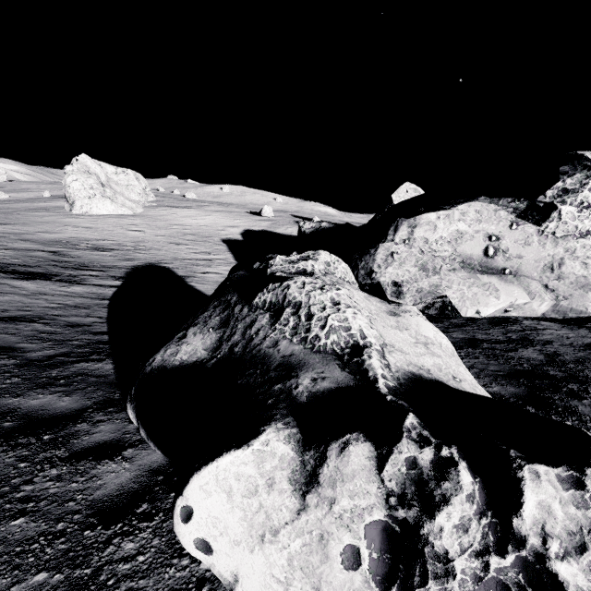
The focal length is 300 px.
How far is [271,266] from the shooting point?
5395 mm

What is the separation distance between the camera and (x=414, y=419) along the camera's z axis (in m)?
2.14

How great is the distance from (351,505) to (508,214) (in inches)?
576

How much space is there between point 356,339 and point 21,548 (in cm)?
360

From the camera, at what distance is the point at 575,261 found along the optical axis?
1134 cm

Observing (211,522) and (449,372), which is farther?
(449,372)

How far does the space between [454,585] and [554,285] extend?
14.0m

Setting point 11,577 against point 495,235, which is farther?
point 495,235

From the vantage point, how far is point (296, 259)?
552 cm

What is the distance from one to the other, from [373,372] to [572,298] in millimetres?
13149

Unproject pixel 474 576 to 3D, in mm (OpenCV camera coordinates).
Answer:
(957, 1506, 1583)

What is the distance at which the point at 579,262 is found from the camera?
1129 cm

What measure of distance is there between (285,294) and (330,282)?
31.4 inches

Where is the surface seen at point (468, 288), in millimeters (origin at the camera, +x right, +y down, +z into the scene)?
(7329, -293, 12508)

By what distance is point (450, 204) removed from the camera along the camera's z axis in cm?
1442

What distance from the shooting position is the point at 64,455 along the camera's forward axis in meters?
3.69

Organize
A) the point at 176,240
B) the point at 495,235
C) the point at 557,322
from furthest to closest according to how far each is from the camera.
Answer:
the point at 176,240 → the point at 557,322 → the point at 495,235

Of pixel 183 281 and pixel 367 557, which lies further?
pixel 183 281

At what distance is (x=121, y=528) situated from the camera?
2.87m

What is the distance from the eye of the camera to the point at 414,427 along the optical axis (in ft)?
6.80

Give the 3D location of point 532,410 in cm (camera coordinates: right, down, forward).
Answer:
(489, 237, 610)

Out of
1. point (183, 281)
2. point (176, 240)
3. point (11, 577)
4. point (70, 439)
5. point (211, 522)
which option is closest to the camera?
point (211, 522)

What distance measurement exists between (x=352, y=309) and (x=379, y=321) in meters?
0.86
